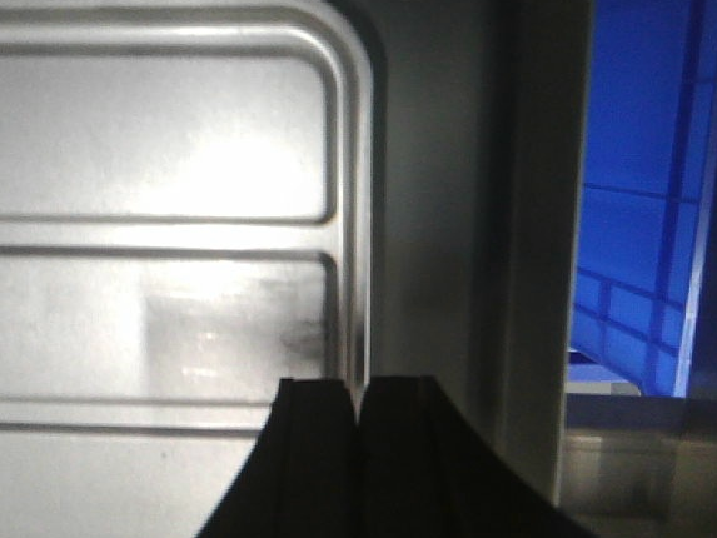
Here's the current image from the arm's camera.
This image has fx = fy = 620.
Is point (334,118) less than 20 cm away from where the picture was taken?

Yes

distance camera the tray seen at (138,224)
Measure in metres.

I'd estimate 0.146 m.

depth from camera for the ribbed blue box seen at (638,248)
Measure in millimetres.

420 mm.

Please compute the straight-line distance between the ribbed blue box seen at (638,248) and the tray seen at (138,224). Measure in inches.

Close to 14.3 in.

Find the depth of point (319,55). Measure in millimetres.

Somewhere near 132 mm.

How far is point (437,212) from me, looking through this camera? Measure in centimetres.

The depth is 14.7 cm.

